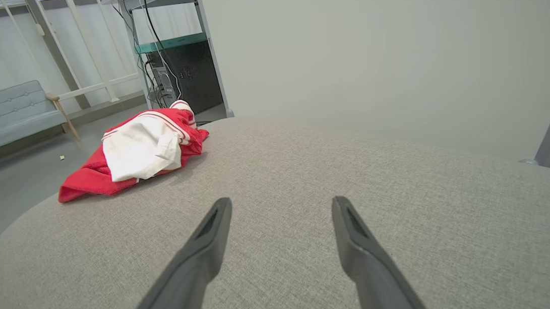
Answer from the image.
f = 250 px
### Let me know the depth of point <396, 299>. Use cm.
approximately 6.2 cm

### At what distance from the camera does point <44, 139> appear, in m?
approximately 1.939 m

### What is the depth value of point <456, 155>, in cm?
approximately 31.4 cm

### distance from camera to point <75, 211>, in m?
approximately 0.318 m

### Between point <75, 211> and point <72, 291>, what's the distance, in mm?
approximately 143 mm

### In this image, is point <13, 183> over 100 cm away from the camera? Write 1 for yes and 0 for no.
1

